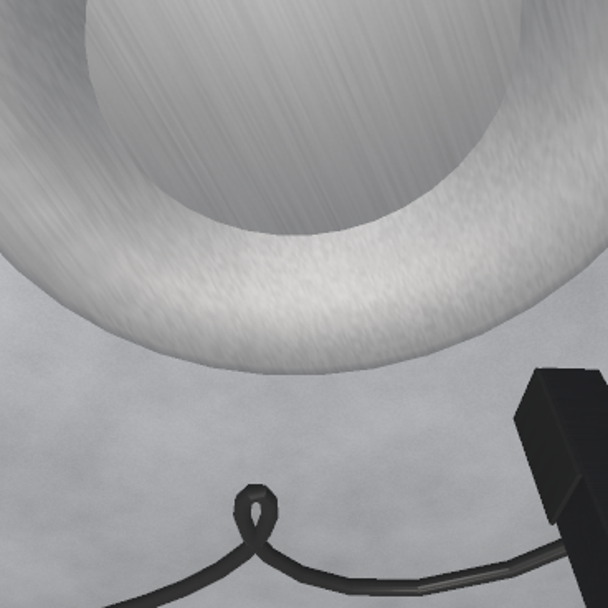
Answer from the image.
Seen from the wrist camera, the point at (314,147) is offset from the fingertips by 1 in to the right.
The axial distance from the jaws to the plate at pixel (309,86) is 4 in.
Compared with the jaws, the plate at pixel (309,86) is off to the right.
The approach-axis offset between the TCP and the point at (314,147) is 3 in.
